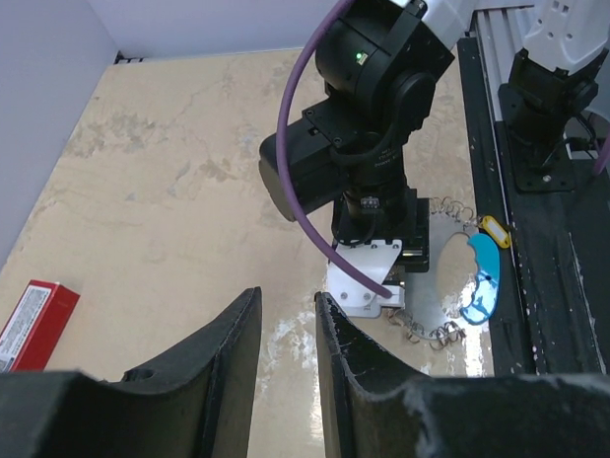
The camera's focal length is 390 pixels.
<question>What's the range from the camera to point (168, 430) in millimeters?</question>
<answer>50 millimetres.</answer>
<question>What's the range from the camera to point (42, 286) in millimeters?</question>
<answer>512 millimetres.</answer>
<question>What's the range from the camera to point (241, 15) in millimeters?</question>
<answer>749 millimetres.</answer>
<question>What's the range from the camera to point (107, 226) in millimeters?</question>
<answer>599 millimetres.</answer>
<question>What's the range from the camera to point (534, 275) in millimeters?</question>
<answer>445 millimetres.</answer>
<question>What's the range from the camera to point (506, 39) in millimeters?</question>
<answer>646 millimetres.</answer>
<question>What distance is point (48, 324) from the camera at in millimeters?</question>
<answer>500 millimetres.</answer>
